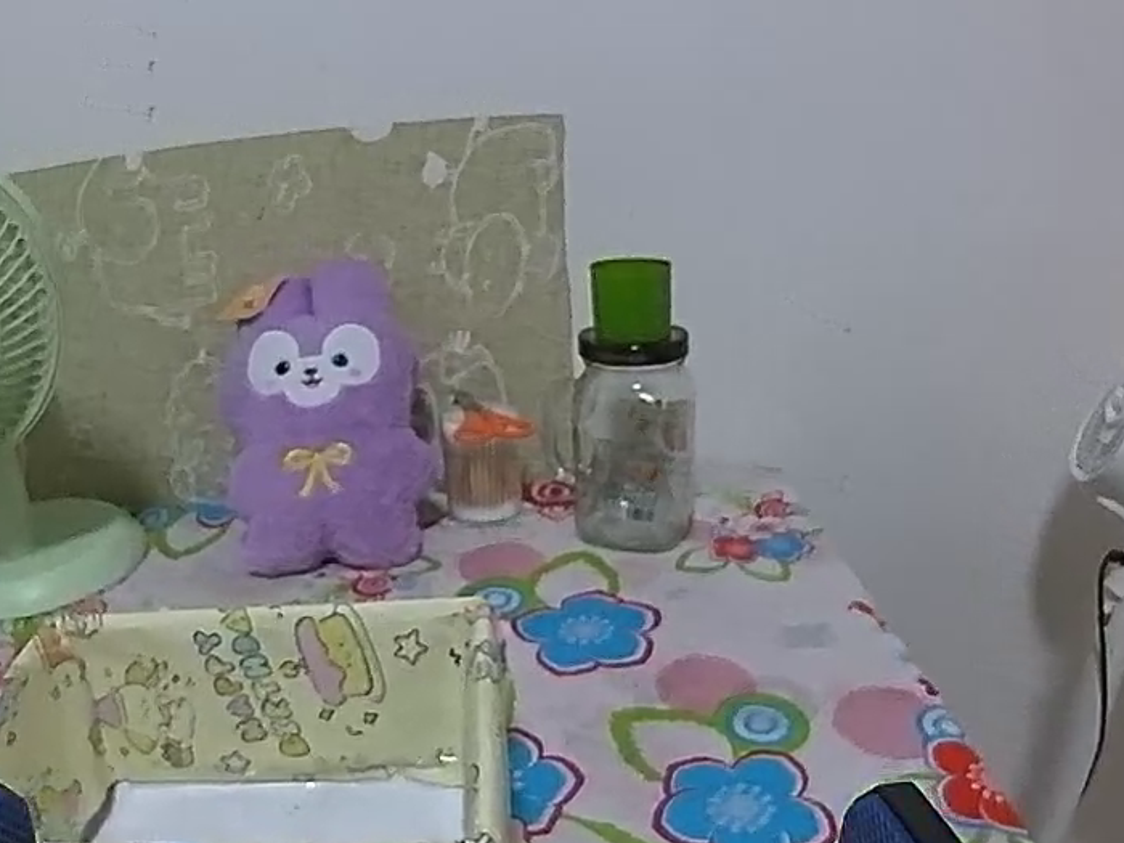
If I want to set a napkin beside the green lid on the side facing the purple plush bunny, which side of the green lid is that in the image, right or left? left
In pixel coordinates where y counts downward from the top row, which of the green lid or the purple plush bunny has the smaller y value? the green lid
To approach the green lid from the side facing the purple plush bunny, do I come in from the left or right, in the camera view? left
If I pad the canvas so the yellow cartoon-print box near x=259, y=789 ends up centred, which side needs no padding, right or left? right
